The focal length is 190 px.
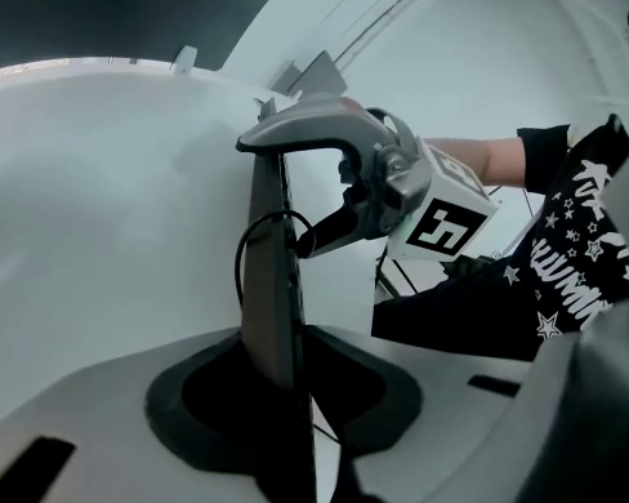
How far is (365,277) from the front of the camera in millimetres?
361

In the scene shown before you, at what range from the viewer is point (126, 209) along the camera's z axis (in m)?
0.10

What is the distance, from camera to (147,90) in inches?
6.01

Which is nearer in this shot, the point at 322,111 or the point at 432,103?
the point at 322,111

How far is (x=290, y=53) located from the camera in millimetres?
537

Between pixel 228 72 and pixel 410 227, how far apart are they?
2.153ft

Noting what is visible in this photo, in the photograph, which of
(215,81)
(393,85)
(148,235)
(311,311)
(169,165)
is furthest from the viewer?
(393,85)

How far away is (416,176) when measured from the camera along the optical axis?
0.424 ft

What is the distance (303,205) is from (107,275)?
27.2 centimetres

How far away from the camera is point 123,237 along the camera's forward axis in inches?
3.80

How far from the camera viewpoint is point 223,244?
164 mm

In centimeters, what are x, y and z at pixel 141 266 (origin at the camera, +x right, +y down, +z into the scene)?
(-11.8, 1.3, 10.2)

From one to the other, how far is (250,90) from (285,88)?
0.33m

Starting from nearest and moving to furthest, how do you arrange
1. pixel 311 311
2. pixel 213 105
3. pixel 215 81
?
pixel 311 311
pixel 213 105
pixel 215 81

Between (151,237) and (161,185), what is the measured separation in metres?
0.06

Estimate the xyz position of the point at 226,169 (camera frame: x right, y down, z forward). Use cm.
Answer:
(-10.7, -10.2, 21.0)

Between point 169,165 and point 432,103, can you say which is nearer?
point 169,165

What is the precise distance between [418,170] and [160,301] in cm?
20.2

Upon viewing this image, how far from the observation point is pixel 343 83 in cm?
95.0

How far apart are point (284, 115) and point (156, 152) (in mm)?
141

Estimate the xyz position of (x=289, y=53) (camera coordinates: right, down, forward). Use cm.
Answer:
(-6.2, -76.3, 53.1)

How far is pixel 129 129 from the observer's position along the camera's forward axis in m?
0.12
